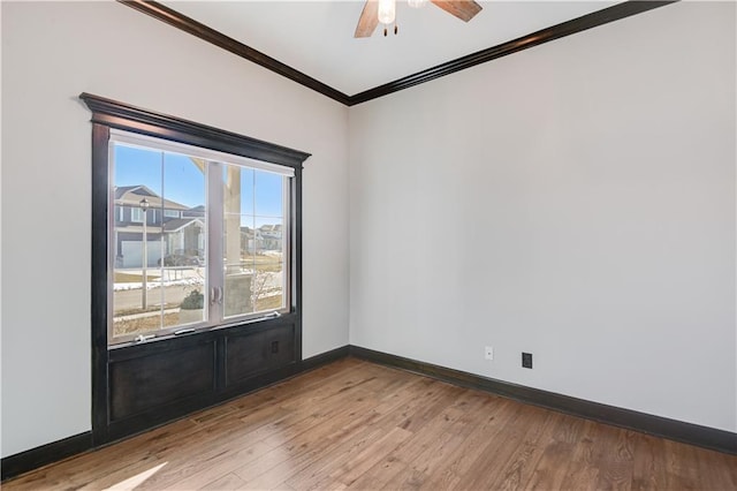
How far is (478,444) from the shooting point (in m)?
2.35

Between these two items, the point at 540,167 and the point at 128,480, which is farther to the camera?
the point at 540,167

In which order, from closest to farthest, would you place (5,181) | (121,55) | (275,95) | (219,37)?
(5,181)
(121,55)
(219,37)
(275,95)

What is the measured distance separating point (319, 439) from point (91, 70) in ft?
9.23

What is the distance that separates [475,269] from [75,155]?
305 centimetres

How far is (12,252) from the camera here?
1984 millimetres

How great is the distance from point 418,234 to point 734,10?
2.62m

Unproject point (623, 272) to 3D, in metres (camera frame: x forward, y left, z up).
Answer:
(2.56, -1.82, -0.19)

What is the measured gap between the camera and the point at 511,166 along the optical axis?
3033 mm

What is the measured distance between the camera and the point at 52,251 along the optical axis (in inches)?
83.7

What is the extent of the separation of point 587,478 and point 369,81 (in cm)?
367

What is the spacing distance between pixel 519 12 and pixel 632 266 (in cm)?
200

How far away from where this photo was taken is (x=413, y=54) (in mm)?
3199

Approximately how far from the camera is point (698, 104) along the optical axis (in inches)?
91.3

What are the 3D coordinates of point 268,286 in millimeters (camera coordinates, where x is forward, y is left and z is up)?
(3459, 962, -395)

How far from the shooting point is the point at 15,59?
6.55ft

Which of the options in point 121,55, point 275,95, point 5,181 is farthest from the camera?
point 275,95

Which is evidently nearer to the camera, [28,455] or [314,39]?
[28,455]

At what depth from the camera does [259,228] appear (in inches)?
132

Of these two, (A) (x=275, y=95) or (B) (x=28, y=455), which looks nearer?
(B) (x=28, y=455)

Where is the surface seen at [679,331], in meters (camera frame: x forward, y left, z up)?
(2.37, -2.06, -0.57)

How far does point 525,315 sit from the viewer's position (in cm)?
296

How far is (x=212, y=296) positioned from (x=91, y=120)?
58.3 inches
